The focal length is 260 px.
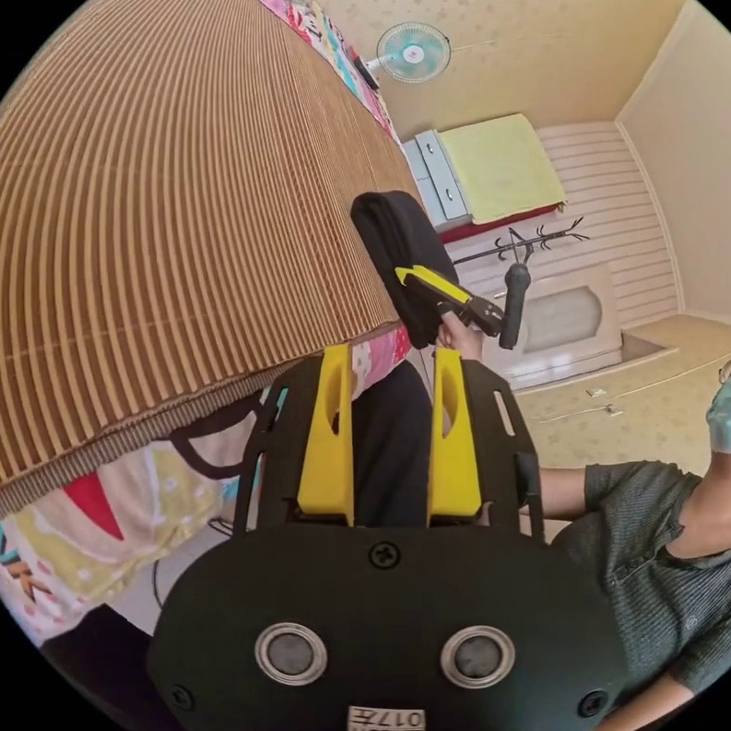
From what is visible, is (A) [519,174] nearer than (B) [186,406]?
No

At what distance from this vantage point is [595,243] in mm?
2303

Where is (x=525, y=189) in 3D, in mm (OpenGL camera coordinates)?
(1781, 2019, -2177)

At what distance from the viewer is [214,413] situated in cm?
19.9

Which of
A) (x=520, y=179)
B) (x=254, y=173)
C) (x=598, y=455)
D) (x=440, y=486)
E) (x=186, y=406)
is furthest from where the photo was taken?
(x=520, y=179)

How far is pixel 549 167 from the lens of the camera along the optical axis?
6.444 ft

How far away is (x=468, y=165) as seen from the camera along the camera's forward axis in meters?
2.32

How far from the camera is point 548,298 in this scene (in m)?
2.77

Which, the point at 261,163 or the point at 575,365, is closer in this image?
the point at 261,163

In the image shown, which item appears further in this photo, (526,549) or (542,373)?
(542,373)

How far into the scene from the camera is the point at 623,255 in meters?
2.15

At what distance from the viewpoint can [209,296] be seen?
21.0cm

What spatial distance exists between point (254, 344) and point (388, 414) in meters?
0.43

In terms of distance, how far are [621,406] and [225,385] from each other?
2347 mm

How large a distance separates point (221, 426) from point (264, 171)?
0.33 m

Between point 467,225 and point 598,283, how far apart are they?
196.1cm

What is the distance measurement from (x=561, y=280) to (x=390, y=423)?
3.41 meters

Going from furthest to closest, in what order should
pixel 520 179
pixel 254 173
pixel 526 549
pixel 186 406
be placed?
pixel 520 179 → pixel 254 173 → pixel 186 406 → pixel 526 549

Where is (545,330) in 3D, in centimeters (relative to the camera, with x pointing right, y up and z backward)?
(236.2, 45.1, -289.3)

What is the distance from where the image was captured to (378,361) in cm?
51.0

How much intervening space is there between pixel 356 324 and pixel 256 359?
0.730 ft

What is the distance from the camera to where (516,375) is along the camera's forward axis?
3.20 meters

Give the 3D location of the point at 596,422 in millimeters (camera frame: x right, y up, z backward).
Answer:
(1651, -441, -1379)
